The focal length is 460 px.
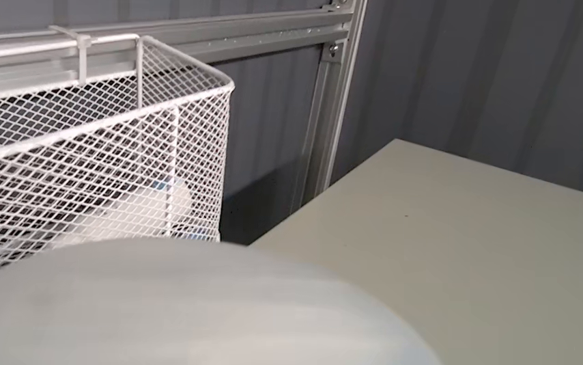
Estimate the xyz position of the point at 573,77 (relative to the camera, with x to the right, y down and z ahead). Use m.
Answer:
(0.270, -0.098, 0.562)

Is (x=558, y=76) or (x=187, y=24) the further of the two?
(x=558, y=76)

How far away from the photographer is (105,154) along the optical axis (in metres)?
0.185

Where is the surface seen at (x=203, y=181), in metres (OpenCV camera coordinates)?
(-0.054, 0.000, 0.277)

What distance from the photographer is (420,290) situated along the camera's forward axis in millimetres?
303

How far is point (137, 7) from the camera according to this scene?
338 millimetres

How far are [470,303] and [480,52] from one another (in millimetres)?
366

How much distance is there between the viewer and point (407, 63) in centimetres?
63.0

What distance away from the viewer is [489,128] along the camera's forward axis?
610 mm

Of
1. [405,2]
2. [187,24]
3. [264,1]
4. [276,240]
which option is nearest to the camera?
[276,240]

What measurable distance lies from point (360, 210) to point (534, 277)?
111mm

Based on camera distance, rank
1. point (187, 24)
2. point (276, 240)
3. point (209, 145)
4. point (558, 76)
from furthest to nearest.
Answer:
1. point (558, 76)
2. point (187, 24)
3. point (276, 240)
4. point (209, 145)

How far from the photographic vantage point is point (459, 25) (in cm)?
59.4

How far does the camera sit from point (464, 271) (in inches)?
13.05

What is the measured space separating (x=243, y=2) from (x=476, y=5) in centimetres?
27.0

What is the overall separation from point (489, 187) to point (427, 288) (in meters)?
0.187

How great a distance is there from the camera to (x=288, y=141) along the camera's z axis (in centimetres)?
64.8

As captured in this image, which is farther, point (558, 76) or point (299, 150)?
point (299, 150)

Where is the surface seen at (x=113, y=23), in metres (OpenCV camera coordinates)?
(-0.130, -0.110, 0.320)

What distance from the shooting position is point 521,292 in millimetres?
323

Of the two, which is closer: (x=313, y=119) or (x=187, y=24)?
(x=187, y=24)

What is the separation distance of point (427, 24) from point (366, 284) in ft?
1.325

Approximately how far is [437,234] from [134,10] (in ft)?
0.884
